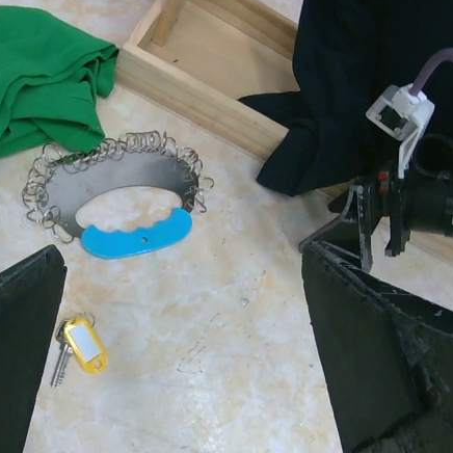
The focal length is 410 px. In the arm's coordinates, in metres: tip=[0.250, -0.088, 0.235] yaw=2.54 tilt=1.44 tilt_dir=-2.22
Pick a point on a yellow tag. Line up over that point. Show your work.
Yellow tag: pixel (82, 338)
Spot straight below the gripper: (97, 366)
Gap right in the picture ≈ -0.015 m
Gap up in the picture ≈ 0.020 m
Picture right, in the arm's axes = (cos(yaw), sin(yaw)) = (cos(2.54), sin(2.54)) = (-0.824, 0.566)
Picture up, in the arm's axes = (-sin(yaw), cos(yaw)) = (-0.566, -0.824)
Move = gap right · picture right + gap up · picture up = -0.015 · (-0.824, 0.566) + 0.020 · (-0.566, -0.824) = (0.001, -0.025) m
Goal = tip + move = (0.250, -0.088) + (0.001, -0.025) = (0.251, -0.113) m
Length of the move = √(0.001² + (-0.025)²) = 0.025 m
Lined up before the move (within 0.02 m)? 0.025 ≥ 0.02, so no
